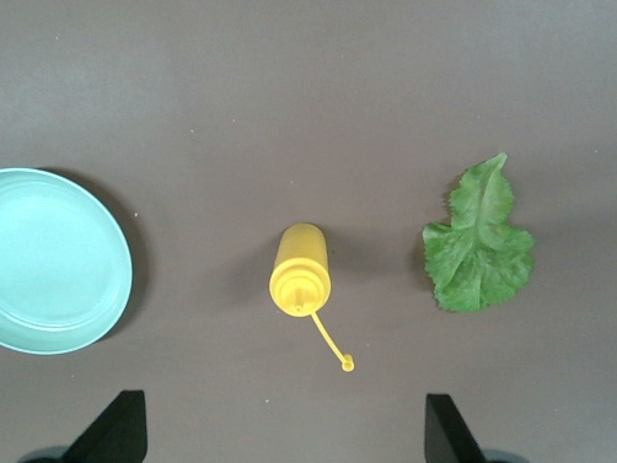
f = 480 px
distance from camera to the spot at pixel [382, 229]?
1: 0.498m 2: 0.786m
1
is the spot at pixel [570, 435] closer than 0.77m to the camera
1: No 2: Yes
2
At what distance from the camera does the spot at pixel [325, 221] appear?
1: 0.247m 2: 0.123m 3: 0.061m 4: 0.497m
4
